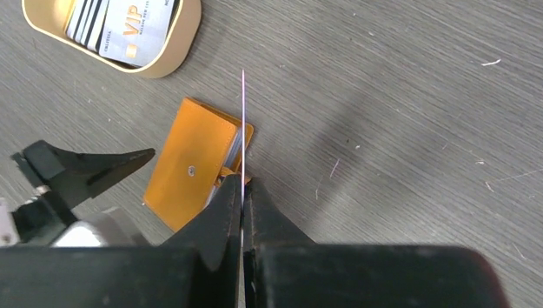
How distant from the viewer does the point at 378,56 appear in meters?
0.300

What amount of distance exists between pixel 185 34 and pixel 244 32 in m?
0.053

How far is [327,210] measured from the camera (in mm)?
312

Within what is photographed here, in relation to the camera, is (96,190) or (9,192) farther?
(9,192)

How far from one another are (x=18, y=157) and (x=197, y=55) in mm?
201

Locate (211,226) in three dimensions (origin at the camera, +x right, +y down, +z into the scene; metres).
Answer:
(-0.015, 0.018, 0.092)

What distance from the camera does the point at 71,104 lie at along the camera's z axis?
39.5 centimetres

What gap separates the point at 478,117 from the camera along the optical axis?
27.9 centimetres

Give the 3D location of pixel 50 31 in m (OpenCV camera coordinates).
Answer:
(-0.232, -0.128, 0.375)

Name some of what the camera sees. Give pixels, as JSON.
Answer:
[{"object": "single card", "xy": [243, 117]}]

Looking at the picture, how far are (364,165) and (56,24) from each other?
1.155 ft

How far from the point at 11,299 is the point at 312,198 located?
292mm

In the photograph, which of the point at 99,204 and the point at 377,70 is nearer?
the point at 377,70

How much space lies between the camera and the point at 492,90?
0.276 meters

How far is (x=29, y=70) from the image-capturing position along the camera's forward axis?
0.415m

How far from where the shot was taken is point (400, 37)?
0.294 m

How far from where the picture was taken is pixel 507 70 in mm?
273

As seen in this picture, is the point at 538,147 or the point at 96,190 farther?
the point at 538,147
